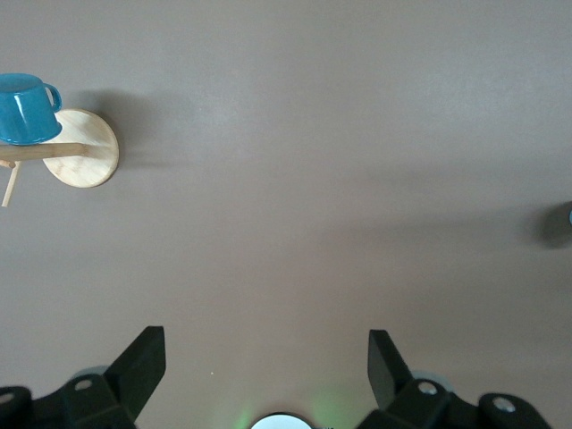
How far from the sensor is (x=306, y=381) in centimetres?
68.9

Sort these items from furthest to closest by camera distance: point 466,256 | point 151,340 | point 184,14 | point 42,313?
point 42,313 → point 466,256 → point 184,14 → point 151,340

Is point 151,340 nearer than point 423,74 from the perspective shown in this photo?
Yes

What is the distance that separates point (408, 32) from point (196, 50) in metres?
0.337

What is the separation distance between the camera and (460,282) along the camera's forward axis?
0.634 metres

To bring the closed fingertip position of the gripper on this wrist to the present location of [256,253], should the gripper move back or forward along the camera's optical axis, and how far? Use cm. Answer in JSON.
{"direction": "forward", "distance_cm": 46.3}

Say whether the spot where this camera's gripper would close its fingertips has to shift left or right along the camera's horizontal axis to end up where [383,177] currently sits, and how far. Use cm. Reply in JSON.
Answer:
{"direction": "right", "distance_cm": 17.3}

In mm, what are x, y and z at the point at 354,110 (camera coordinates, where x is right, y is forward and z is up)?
(107, 567, 177)

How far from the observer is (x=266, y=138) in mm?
580

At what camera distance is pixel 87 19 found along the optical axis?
54.2 centimetres

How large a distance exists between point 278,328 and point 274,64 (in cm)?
47.0

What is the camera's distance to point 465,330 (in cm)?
65.7

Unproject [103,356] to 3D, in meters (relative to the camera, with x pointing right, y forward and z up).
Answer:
(-0.369, 0.684, -0.274)

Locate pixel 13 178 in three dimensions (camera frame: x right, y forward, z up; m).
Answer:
(-0.360, 0.450, 0.052)

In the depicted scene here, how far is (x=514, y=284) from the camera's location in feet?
2.078

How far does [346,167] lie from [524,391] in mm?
578

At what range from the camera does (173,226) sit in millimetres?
619

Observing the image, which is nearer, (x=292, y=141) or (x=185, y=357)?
(x=292, y=141)

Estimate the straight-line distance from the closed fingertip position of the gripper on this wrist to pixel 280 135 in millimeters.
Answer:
460

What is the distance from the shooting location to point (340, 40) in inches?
21.35

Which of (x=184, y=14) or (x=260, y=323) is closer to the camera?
(x=184, y=14)

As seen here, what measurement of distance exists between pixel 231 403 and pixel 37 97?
62.9cm

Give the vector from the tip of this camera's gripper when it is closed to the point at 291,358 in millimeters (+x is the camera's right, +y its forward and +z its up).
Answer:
(16, 513, -213)

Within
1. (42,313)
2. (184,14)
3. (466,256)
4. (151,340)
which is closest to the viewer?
(151,340)

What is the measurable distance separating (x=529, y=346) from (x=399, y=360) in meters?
0.715

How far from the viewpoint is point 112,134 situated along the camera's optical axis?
0.574 metres

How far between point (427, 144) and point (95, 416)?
1.943 feet
